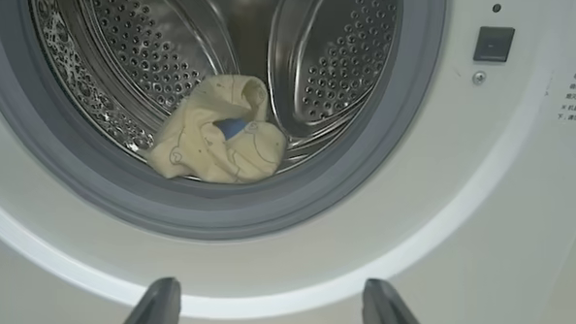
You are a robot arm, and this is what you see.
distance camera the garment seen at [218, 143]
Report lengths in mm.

443 mm

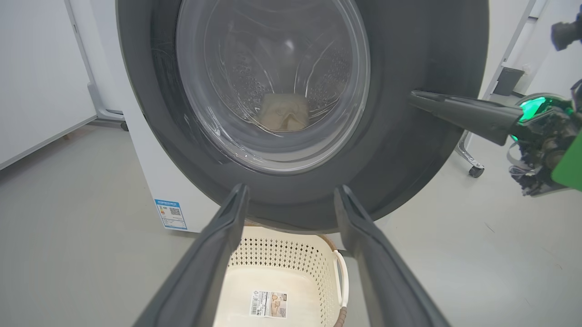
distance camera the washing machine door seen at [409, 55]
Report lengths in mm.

197 mm

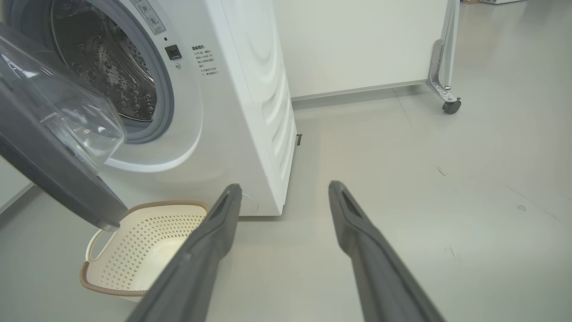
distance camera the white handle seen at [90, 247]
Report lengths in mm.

504 mm

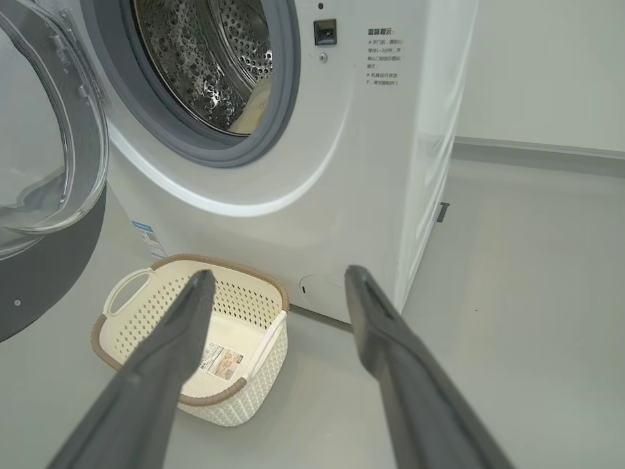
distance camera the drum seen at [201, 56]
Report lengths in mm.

625 mm

